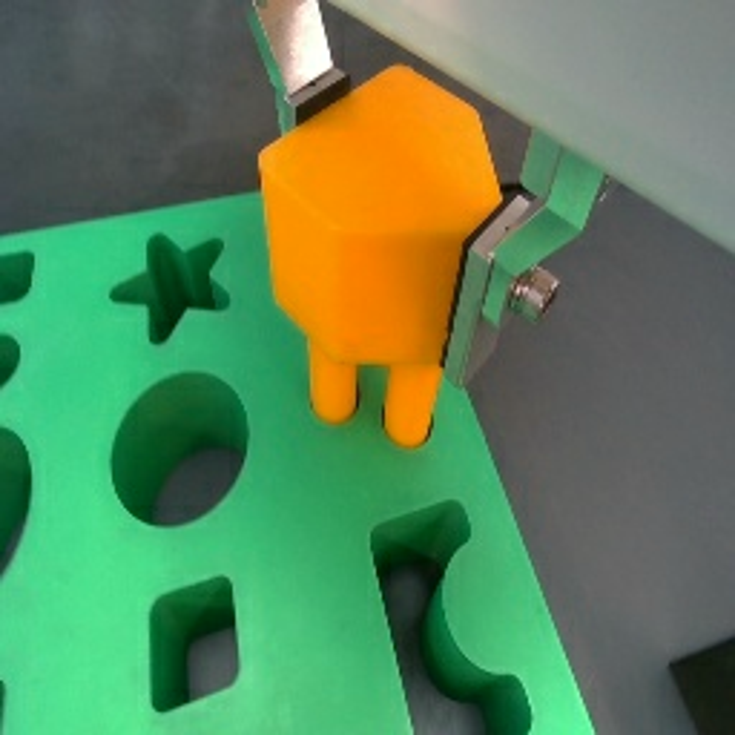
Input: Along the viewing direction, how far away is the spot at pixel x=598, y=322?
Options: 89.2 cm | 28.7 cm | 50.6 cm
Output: 28.7 cm
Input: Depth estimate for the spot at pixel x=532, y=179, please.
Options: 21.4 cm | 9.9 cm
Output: 9.9 cm
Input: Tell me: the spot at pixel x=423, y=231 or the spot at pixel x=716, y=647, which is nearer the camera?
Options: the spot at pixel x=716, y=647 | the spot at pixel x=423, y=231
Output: the spot at pixel x=423, y=231
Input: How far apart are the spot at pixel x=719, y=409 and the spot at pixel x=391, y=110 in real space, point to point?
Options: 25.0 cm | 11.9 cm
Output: 25.0 cm
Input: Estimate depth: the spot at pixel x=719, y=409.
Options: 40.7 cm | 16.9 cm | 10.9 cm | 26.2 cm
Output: 26.2 cm
